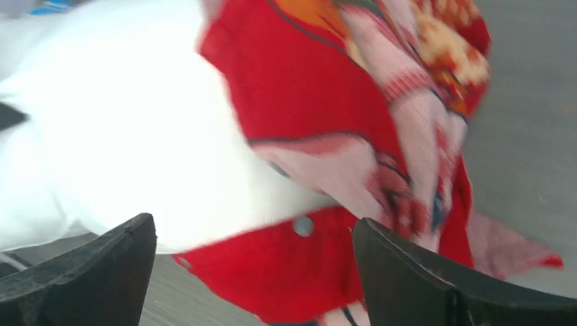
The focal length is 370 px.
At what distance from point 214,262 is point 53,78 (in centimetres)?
23.5

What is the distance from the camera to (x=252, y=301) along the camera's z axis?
245 millimetres

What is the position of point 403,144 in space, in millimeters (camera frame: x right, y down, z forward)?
(67, -11, 223)

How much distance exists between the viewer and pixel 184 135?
288 mm

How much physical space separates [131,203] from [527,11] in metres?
0.44

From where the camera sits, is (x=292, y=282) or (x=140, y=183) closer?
(x=292, y=282)

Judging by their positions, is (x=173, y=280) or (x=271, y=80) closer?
(x=271, y=80)

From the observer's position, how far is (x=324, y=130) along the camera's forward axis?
0.21 m

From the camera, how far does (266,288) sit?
241mm

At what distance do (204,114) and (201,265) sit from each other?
115mm

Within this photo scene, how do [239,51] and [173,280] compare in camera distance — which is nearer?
[239,51]

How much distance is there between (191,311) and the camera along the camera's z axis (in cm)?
46.7

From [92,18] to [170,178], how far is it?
17.3 cm

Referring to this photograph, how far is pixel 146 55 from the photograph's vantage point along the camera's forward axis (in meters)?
0.30

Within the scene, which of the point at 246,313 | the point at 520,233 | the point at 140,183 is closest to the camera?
the point at 140,183

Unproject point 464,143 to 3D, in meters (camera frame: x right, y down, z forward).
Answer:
(0.185, -0.020, 0.404)

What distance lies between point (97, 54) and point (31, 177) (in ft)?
0.52

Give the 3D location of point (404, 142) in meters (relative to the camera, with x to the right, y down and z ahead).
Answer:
(0.068, -0.012, 0.223)

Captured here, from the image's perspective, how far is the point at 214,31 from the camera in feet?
0.80

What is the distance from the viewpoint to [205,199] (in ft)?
0.91

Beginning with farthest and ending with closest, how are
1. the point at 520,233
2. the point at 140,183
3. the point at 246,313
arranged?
the point at 246,313 → the point at 520,233 → the point at 140,183

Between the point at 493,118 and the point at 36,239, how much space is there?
534mm

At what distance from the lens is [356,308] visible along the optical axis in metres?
0.23
